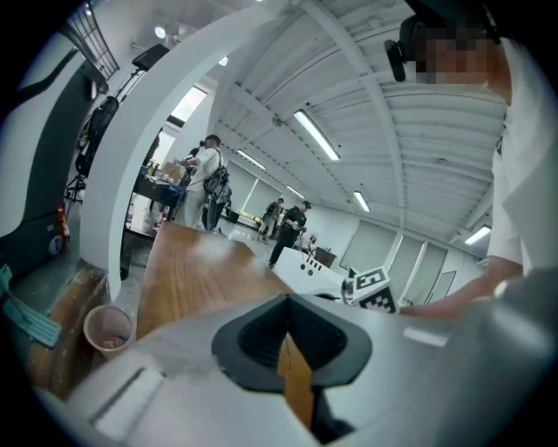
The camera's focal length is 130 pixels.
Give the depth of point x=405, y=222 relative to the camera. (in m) about 3.18 metres
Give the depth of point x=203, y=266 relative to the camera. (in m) about 0.46 metres
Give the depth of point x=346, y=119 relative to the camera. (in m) about 1.60 metres
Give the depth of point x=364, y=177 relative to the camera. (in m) about 2.86 metres
